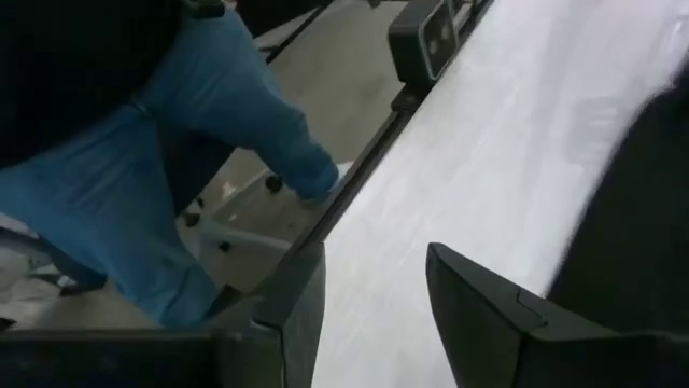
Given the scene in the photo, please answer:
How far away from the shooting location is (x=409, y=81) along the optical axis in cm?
26.2

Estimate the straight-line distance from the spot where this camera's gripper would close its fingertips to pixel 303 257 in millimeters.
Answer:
28

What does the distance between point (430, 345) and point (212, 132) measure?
73.7 cm

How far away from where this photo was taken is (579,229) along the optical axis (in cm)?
16.7

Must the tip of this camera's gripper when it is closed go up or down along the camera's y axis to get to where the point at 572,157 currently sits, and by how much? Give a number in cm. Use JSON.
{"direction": "up", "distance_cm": 3.9}

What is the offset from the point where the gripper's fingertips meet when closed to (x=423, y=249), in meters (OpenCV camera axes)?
(0.031, 0.010, 0.077)

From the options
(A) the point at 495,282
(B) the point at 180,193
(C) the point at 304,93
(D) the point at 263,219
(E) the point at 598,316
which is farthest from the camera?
(C) the point at 304,93

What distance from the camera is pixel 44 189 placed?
0.559m

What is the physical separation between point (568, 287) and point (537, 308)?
0.111 meters

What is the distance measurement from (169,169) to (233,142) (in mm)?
156

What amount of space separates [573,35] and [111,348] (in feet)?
1.006

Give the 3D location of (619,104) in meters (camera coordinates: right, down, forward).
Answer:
(0.159, -0.053, 0.200)

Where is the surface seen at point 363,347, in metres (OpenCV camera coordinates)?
(0.008, 0.073, 0.166)

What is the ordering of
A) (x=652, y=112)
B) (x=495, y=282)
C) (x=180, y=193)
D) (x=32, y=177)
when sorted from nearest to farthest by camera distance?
(x=495, y=282), (x=652, y=112), (x=32, y=177), (x=180, y=193)

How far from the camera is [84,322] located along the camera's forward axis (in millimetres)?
1245

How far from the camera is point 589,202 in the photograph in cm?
17.3

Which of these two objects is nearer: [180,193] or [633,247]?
[633,247]

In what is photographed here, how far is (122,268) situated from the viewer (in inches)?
27.70

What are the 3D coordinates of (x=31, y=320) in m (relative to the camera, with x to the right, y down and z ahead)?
(-1.175, 0.467, 1.289)

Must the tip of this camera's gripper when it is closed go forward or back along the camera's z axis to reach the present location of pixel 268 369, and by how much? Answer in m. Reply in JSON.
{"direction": "back", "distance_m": 0.058}

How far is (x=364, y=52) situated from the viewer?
1.707 metres

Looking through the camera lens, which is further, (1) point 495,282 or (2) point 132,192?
(2) point 132,192

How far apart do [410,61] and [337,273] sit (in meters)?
0.158

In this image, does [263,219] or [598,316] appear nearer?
[598,316]

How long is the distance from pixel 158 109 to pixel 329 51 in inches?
51.94

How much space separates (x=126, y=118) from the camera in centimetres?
61.0

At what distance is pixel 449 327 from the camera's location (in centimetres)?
8.8
